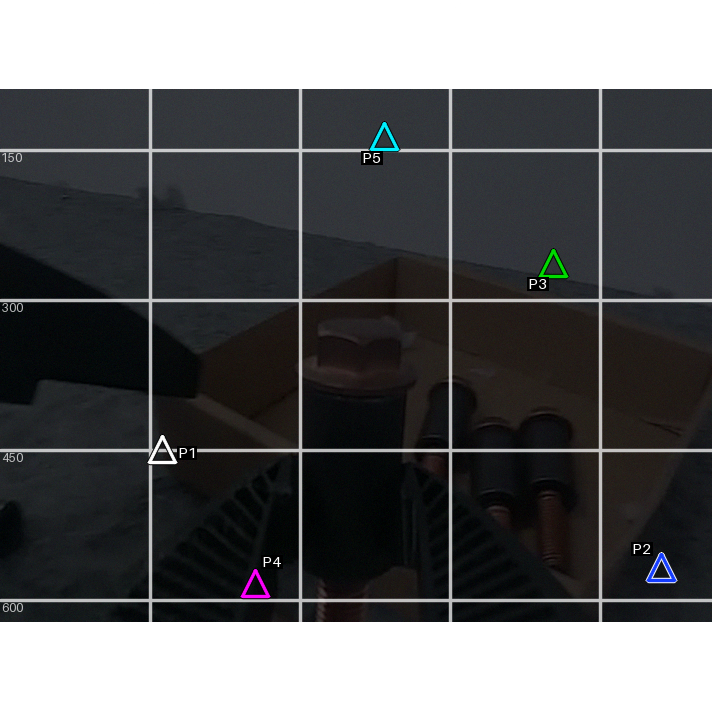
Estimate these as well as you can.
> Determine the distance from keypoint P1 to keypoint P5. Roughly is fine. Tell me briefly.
Around 25 cm.
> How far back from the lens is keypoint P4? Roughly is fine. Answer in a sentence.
It's 10 cm away.
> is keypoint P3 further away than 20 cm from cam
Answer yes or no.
Yes.
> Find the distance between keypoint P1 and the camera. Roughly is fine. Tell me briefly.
About 24 cm.
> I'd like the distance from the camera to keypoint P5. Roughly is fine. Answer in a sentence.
It's roughly 41 cm from the lens.
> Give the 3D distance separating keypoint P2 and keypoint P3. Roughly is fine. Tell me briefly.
Straight line: 22 cm.
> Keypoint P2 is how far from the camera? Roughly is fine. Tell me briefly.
Somewhere near 21 cm.
